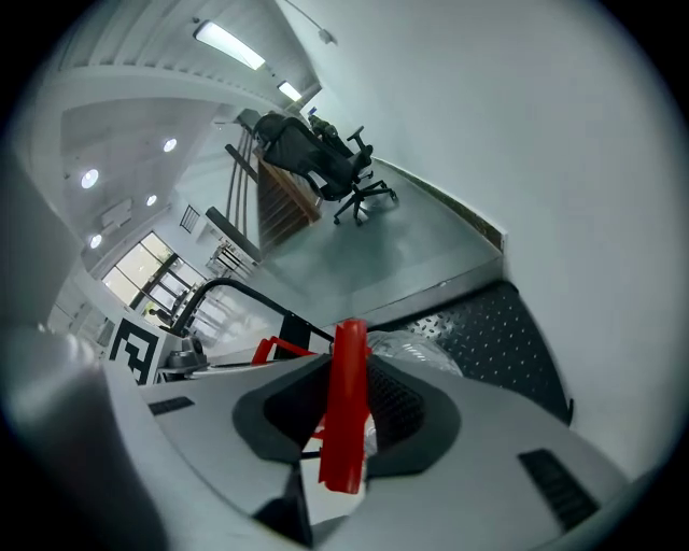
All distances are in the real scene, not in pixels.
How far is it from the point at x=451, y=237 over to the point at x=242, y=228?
322.5 centimetres
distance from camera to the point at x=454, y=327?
56.9 centimetres
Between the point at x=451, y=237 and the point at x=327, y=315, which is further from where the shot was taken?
The point at x=327, y=315
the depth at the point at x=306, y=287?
120.3 centimetres
